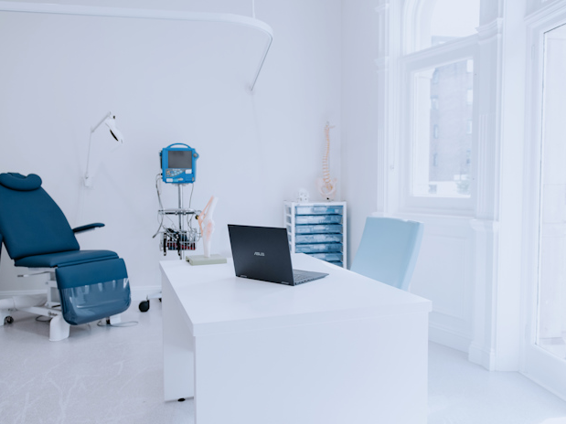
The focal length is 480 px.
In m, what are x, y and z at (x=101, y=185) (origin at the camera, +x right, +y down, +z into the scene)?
(-1.66, -0.24, 4.38)

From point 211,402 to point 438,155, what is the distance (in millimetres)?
2664

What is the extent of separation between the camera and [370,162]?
400 centimetres

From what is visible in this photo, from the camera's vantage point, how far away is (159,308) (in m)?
4.21

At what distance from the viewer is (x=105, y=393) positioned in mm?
2508

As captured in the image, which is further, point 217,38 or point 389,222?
point 217,38

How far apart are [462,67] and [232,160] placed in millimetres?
2230

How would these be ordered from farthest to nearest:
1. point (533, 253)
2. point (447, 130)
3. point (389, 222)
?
point (447, 130) > point (533, 253) > point (389, 222)

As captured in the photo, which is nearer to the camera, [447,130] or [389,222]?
[389,222]

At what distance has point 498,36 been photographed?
2695mm

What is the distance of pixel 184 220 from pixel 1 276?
5.56 feet

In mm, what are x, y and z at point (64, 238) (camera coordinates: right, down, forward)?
(-1780, 212, 3899)

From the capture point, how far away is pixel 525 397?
2421mm

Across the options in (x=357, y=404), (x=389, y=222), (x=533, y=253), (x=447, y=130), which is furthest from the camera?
(x=447, y=130)

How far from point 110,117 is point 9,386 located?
2.05 m

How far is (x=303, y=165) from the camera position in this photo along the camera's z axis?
470 cm

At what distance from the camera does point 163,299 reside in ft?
7.99

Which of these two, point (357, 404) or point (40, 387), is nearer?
point (357, 404)

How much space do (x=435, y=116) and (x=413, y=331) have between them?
231 centimetres

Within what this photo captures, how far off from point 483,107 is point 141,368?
2.57 metres

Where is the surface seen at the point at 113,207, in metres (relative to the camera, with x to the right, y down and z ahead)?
(-1.56, -0.04, 4.41)

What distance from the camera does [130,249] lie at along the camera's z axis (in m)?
4.46

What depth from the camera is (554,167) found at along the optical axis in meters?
2.57
